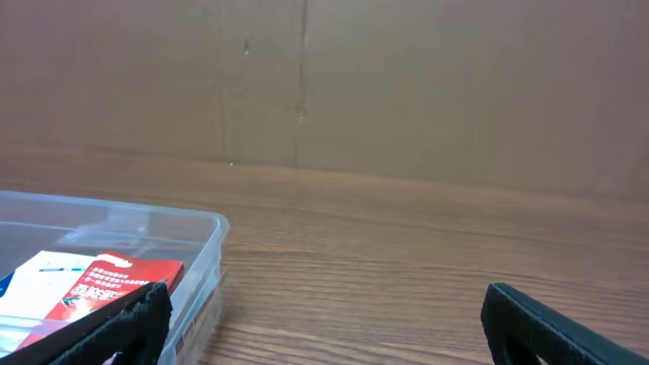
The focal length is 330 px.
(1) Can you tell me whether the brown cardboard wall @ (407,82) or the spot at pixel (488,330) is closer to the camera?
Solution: The spot at pixel (488,330)
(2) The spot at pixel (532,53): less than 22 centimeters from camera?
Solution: No
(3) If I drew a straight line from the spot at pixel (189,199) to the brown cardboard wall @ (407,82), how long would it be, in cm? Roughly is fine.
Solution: Approx. 41 centimeters
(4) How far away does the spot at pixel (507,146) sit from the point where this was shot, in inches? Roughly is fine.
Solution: Approx. 23 inches
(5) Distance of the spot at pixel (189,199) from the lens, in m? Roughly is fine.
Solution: Approx. 0.52 meters
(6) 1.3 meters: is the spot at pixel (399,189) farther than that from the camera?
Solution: No
